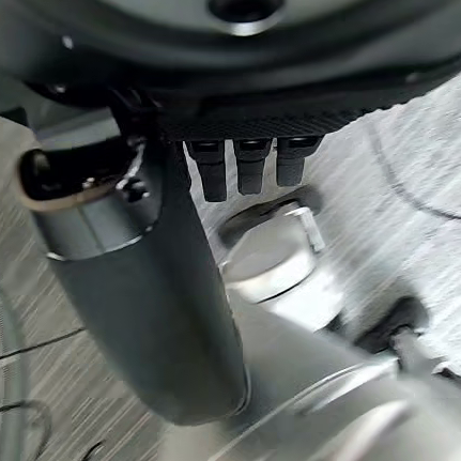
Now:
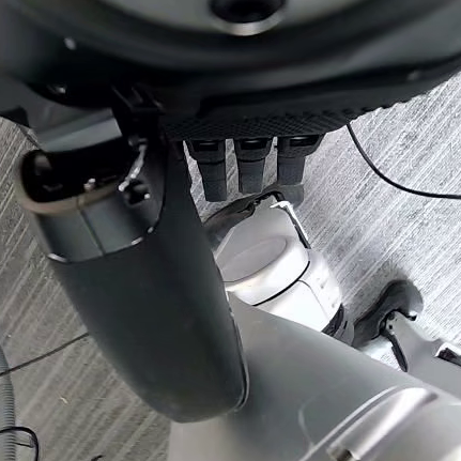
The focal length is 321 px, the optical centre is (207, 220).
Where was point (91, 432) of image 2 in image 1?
[95, 419]
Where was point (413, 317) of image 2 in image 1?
[420, 333]
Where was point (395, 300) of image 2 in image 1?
[404, 315]
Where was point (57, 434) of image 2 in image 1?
[62, 418]
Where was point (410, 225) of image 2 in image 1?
[426, 243]
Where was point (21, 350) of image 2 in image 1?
[37, 332]
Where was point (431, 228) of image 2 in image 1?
[448, 248]
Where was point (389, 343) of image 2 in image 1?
[395, 357]
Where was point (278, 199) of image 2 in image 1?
[297, 206]
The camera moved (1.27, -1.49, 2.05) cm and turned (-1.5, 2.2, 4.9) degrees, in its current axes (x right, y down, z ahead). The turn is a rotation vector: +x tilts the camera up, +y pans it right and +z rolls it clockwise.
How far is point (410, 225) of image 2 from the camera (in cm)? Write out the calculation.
Match in image 1: (426, 243)
Lens distortion: small
With the camera's turn undone = (426, 243) rotated by (1.5, -2.2, -4.9) degrees = (409, 216)
Shift in y = 216 - 225 = -9 px, too small to triangulate
Estimated depth ≈ 55.8 cm
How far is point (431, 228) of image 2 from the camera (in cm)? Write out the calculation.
Match in image 1: (448, 248)
Lens distortion: small
With the camera's turn undone = (448, 248) rotated by (1.5, -2.2, -4.9) degrees = (430, 219)
Shift in y = 219 - 228 = -9 px, too small to triangulate
Estimated depth ≈ 55.5 cm
